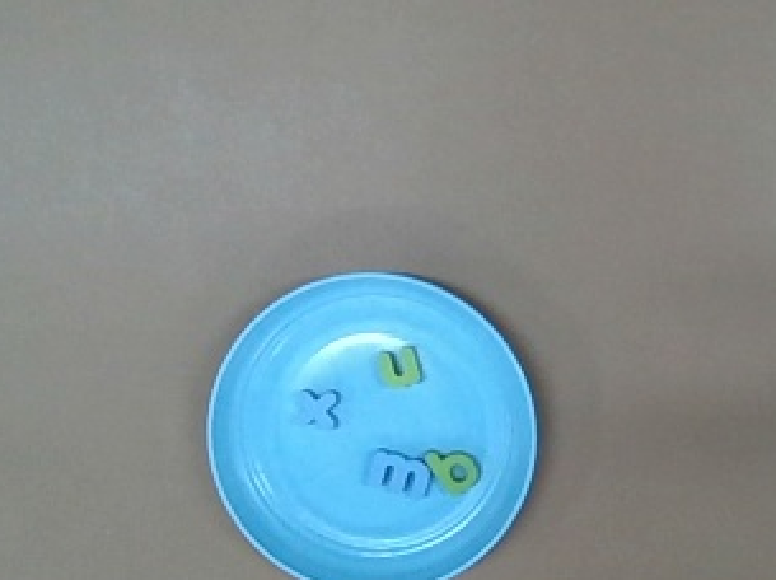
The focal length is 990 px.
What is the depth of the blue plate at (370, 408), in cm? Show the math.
True size ≈ 19.9 cm
Edges: (209, 433), (535, 433)
Size in the image = 535 - 209 = 326 px
Depth = focal length · true size / size in the image = 990 · 19.9 / 326 = 60.4 cm
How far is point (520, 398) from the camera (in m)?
0.597
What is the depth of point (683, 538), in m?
0.627
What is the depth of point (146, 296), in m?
0.615
